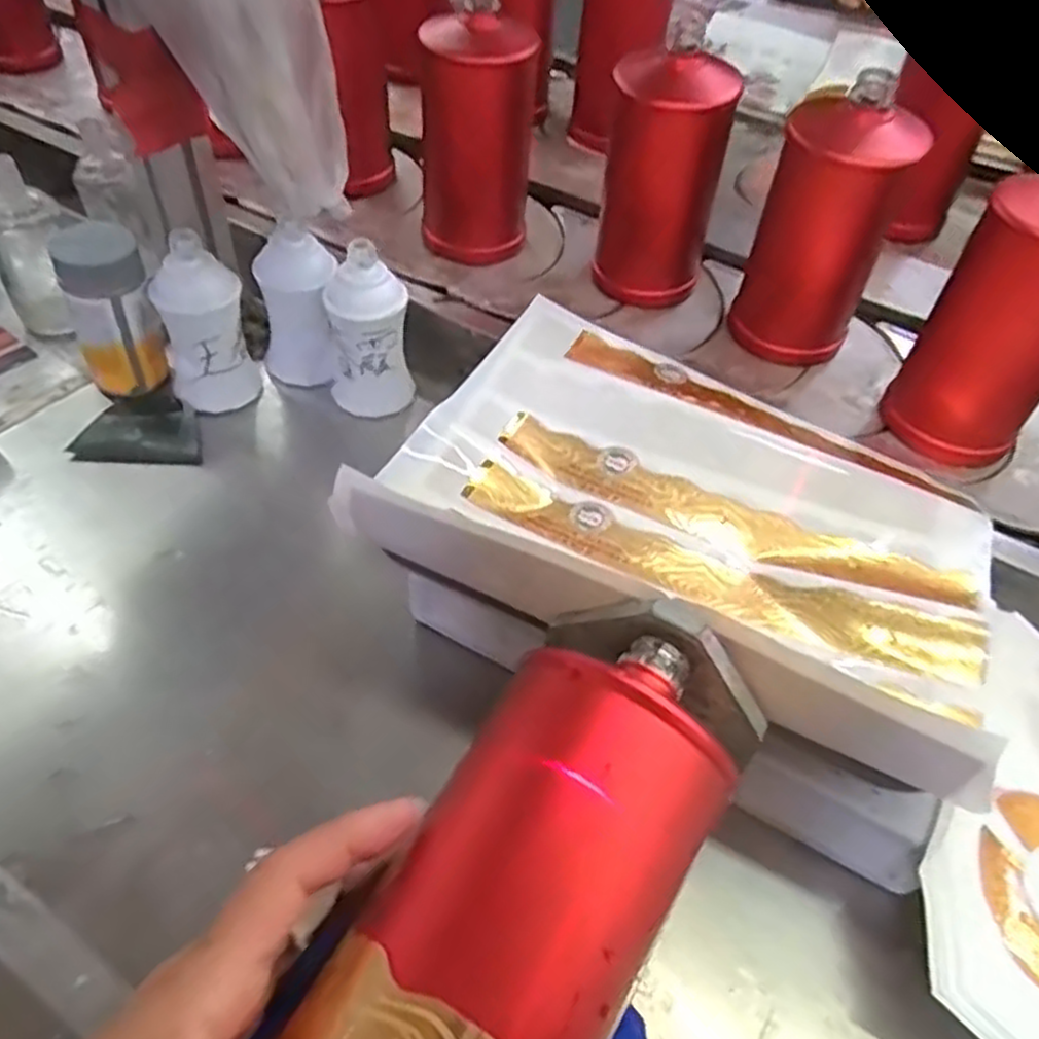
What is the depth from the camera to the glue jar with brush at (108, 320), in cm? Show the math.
Edge pixels: (85, 221), (137, 397)
Physical size across the view ≈ 12.5 cm
Size in pixels = √((137 − 85)² + (397 − 221)²) = 184 px
Focal length ≈ 780 px
Distance from the camera = focal length × physical size / size in pixels = 780 × 12.5 / 184 = 53.0 cm
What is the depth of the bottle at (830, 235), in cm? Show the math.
Edge pixels: (888, 70), (757, 357)
Physical size across the view ≈ 22.2 cm
Size in pixels = √((888 − 757)² + (357 − 70)²) = 315 px
Distance from the camera = focal length × physical size / size in pixels = 780 × 22.2 / 315 = 55.0 cm
